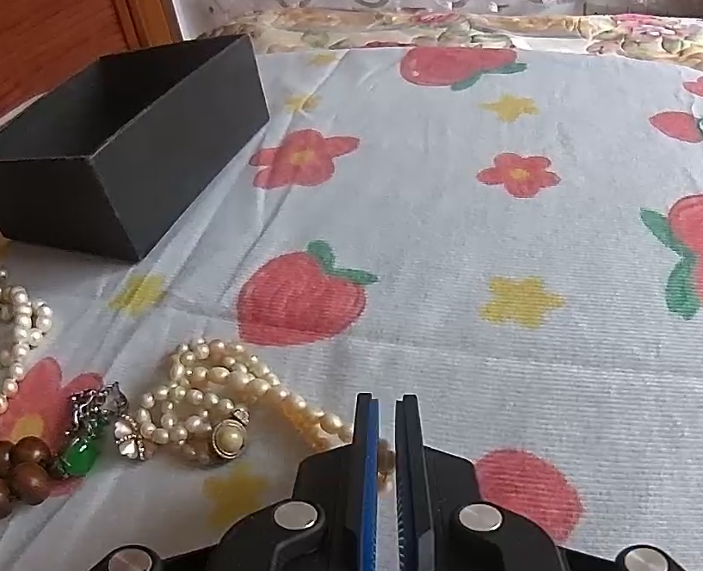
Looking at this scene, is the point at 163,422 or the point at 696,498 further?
the point at 163,422

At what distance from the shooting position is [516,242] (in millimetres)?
191

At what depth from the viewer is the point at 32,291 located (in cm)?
22.7

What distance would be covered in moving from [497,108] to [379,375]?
180mm

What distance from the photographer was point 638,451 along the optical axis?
0.123m

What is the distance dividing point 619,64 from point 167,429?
13.00 inches

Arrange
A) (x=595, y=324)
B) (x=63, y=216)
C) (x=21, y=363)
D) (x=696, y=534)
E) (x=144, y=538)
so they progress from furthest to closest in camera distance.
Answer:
1. (x=63, y=216)
2. (x=21, y=363)
3. (x=595, y=324)
4. (x=144, y=538)
5. (x=696, y=534)

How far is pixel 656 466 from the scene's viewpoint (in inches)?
4.67

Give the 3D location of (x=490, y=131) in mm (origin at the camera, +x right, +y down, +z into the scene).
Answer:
(69, -78, 254)

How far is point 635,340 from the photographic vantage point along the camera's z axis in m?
0.149

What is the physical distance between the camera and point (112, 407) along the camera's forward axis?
16.5cm

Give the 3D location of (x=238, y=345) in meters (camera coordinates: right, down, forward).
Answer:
(-0.038, 0.020, 0.175)

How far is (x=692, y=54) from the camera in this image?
86.8 centimetres

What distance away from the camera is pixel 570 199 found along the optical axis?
20.5 cm

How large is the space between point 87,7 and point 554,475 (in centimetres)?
140.2

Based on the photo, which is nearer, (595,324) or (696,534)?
(696,534)

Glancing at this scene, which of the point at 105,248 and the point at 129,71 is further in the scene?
the point at 129,71

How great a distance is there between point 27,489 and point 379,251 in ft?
0.497

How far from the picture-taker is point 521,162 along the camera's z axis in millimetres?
229

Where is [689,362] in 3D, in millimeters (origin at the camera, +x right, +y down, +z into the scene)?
(104, 24, 139)

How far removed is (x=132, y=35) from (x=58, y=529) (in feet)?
4.734

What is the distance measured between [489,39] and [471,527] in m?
1.195

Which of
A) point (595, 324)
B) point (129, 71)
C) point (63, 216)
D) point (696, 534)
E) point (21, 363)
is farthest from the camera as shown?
point (129, 71)
